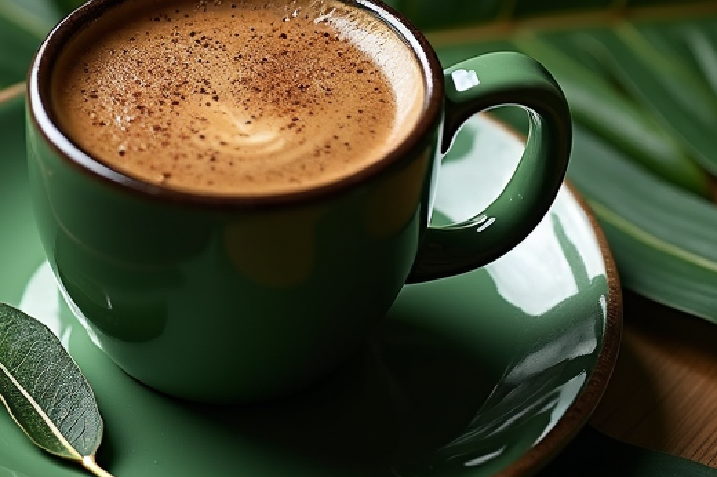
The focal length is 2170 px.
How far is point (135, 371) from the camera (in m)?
0.427
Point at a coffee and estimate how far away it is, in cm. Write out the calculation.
Position in the image: (237, 90)
Endpoints: (54, 86), (423, 90)
Apparent size = sqrt((423 - 54)**2 + (90 - 86)**2) = 369 px
Physical size ~ 7.3 cm
Depth = focal length * physical size / apparent size = 2170 * 7.3 / 369 = 42.9 cm
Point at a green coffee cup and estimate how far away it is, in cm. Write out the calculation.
Position in the image: (277, 243)
Endpoints: (53, 269), (570, 137)
Apparent size = sqrt((570 - 53)**2 + (269 - 137)**2) = 534 px
Physical size ~ 10.1 cm
Depth = focal length * physical size / apparent size = 2170 * 10.1 / 534 = 41.0 cm
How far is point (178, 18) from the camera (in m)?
0.446
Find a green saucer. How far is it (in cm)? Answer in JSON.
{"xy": [239, 462], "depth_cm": 41.3}
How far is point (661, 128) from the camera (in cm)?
51.8
